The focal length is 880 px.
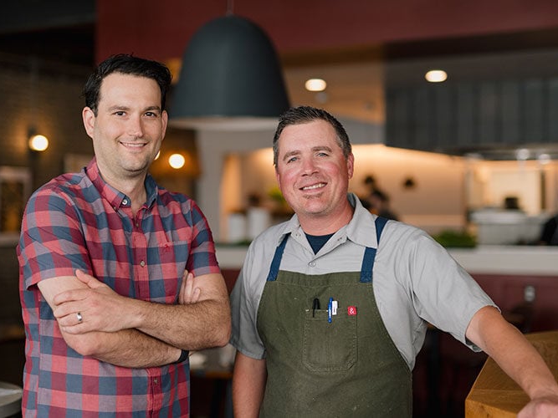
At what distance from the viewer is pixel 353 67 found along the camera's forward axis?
7.86 meters

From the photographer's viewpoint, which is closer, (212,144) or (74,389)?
(74,389)

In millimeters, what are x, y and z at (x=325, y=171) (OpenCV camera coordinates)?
(127, -101, 2396)

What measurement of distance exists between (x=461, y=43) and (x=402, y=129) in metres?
3.13

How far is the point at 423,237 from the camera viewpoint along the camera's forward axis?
7.74ft

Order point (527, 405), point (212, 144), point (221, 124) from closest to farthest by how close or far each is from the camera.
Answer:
point (527, 405)
point (221, 124)
point (212, 144)

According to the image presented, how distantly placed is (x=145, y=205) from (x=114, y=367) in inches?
17.7

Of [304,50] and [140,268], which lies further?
[304,50]

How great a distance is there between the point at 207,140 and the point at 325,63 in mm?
6138

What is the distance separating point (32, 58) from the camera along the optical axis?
1030cm

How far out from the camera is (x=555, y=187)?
12473 mm

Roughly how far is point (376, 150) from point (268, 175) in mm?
1735

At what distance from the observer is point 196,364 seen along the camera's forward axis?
4.44m

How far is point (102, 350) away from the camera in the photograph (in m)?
2.11

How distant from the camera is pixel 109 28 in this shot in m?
7.23

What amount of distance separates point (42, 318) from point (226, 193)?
1129 cm

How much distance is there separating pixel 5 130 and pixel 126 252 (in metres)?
8.19

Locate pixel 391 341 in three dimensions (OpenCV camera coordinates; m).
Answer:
(0.30, 0.36, 2.40)

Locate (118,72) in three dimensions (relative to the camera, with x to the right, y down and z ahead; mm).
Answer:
(-420, -358, 2299)

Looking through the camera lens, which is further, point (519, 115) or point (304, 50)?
point (519, 115)

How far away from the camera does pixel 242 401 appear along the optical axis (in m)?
2.61

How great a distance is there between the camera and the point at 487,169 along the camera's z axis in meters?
13.0

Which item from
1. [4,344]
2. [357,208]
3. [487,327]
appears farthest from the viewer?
[4,344]
